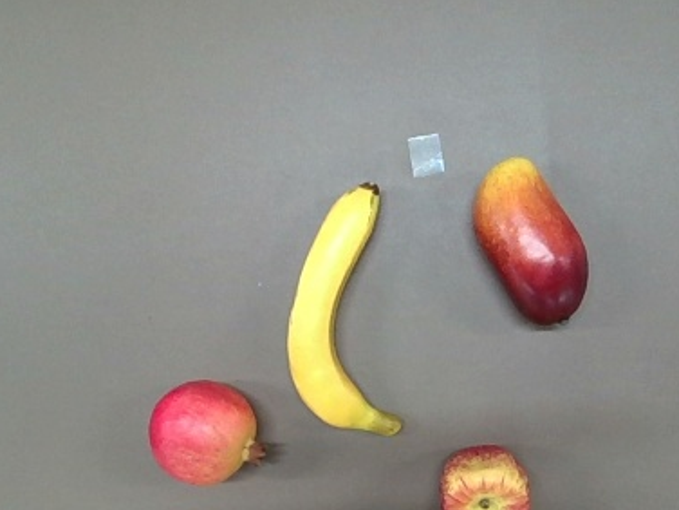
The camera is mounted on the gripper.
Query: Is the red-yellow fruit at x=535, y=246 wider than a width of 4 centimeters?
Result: yes
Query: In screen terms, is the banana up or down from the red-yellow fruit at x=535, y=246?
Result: down
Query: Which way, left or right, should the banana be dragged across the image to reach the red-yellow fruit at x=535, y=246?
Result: right
